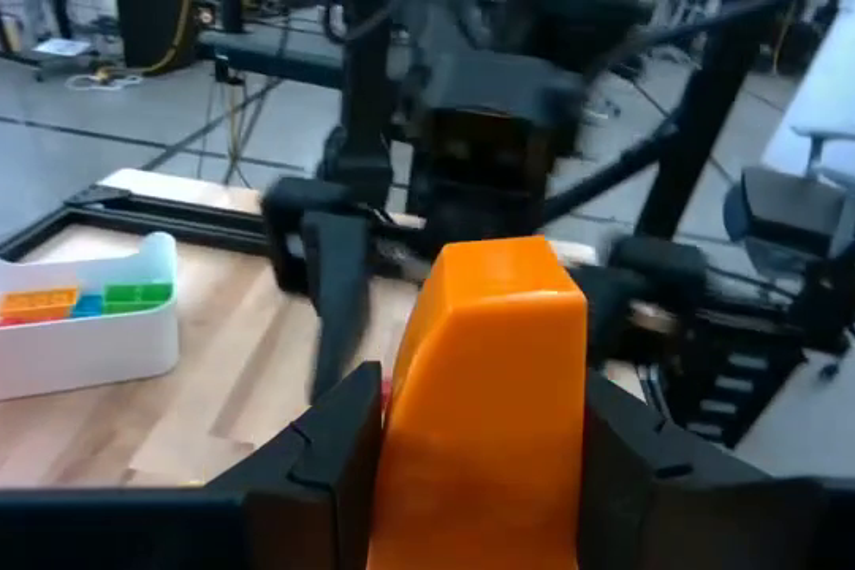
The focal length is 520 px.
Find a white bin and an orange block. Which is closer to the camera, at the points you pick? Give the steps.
White bin: at (19, 361), depth ~ 41.6 cm
Orange block: at (477, 491), depth ~ 8.1 cm
Compare the depths: 8.1 < 41.6
Closer to the camera: orange block
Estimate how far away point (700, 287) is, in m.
0.20
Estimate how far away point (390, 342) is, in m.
0.56
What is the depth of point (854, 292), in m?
0.59
